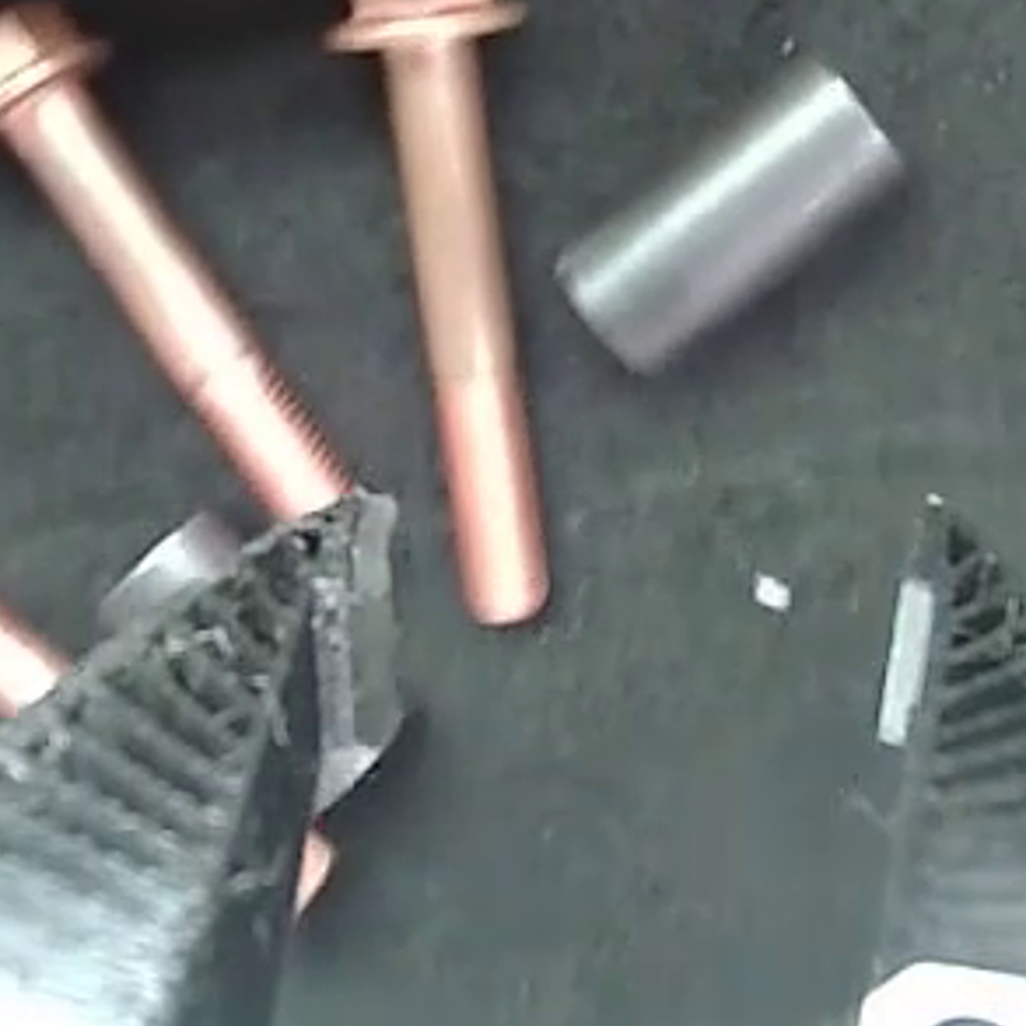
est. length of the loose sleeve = 4 cm
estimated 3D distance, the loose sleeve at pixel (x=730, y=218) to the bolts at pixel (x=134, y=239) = 6 cm
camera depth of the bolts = 17 cm
